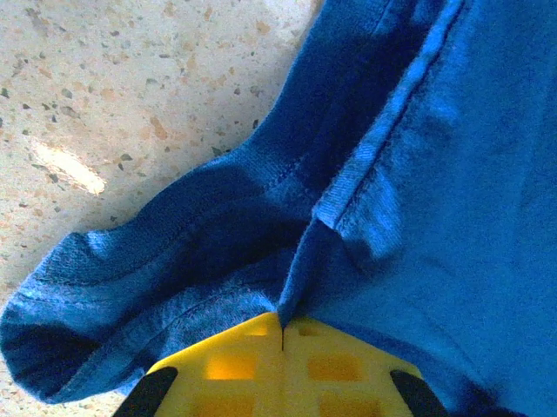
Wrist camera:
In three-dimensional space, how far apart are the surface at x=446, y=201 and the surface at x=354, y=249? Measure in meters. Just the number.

0.036

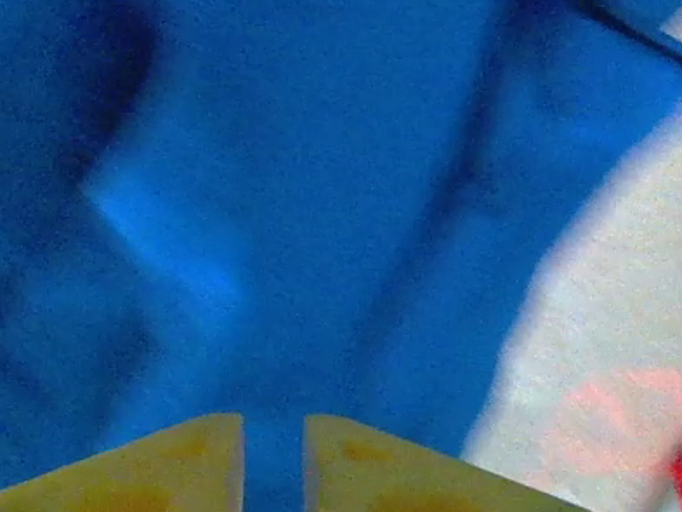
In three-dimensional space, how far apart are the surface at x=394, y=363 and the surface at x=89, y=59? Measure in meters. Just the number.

0.141

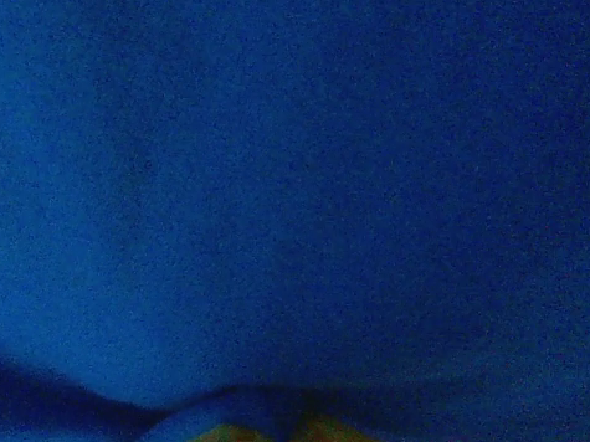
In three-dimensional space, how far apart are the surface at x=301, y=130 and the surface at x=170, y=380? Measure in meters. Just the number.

0.059

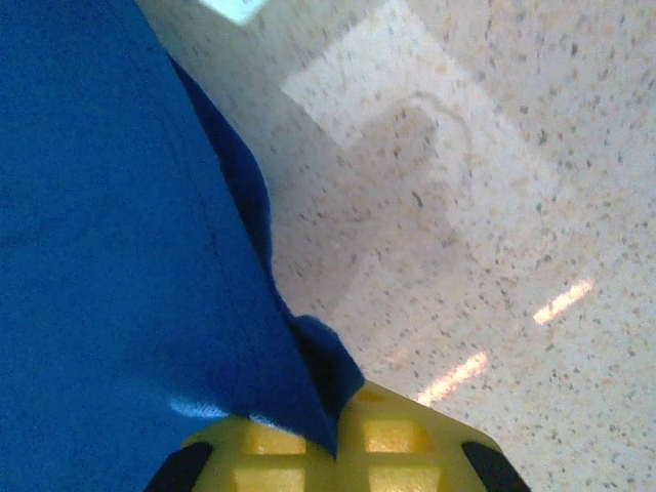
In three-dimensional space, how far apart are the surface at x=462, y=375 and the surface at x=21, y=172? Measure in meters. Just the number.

0.252

